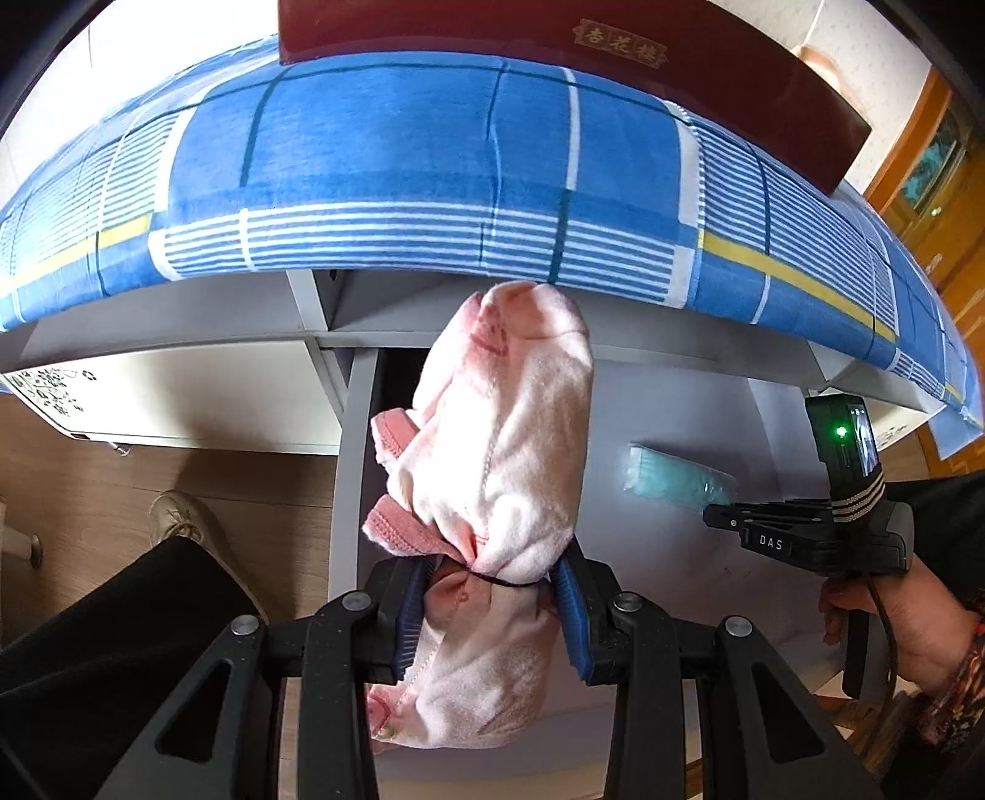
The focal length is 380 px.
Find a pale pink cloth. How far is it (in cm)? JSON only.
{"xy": [484, 462], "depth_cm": 9.0}
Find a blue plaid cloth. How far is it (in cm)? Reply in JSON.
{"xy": [446, 162], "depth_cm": 10.7}
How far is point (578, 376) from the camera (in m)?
0.096
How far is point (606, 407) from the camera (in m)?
0.430
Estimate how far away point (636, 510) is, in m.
0.382
